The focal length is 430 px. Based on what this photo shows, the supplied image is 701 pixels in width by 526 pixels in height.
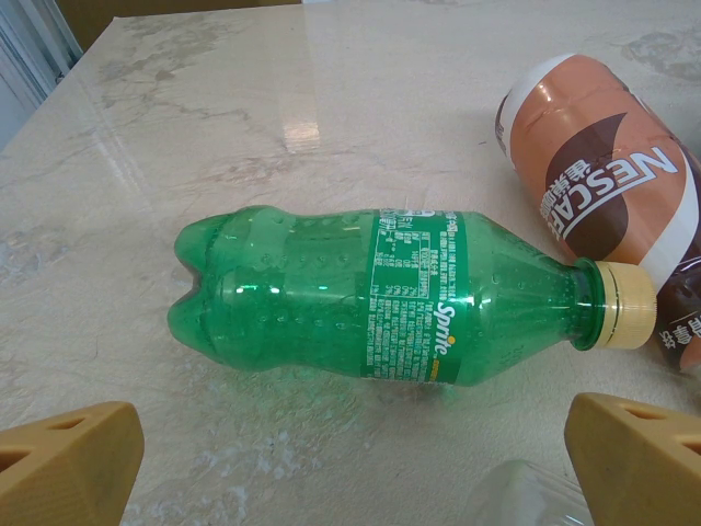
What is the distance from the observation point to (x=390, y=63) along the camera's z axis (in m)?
0.333

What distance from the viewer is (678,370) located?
163 mm

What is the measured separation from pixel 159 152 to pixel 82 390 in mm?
162

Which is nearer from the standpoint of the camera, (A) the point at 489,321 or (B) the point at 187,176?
(A) the point at 489,321

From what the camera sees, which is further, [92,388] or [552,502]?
[92,388]

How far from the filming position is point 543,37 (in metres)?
0.342

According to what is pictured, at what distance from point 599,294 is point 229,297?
0.119 m

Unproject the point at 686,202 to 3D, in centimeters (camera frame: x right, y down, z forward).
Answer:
(12.0, -2.1, 14.9)

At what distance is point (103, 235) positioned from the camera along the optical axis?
23.3 centimetres

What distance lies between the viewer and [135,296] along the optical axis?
0.671 ft

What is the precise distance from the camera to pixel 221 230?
14.7 centimetres

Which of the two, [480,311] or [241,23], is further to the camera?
[241,23]

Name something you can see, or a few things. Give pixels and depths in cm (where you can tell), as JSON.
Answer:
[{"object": "pale yellow cap", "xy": [629, 306], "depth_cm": 13.4}, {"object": "clear bottle", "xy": [526, 499]}, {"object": "brown-and-white labelled bottle", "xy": [597, 181], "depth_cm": 16.3}]

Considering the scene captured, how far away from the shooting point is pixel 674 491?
6.3 cm

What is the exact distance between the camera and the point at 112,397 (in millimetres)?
173

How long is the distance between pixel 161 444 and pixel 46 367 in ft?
0.227

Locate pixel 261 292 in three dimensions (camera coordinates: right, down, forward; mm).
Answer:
(-27, 10, 135)

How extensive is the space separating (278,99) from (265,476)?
252 mm
